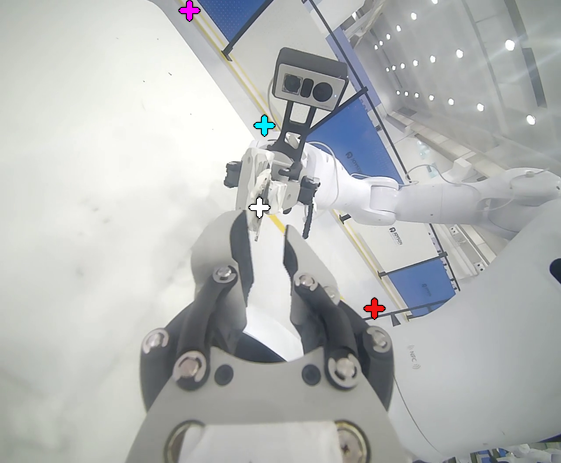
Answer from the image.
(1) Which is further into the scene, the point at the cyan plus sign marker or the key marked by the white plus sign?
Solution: The point at the cyan plus sign marker
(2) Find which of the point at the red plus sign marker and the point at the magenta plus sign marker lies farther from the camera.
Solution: The point at the red plus sign marker
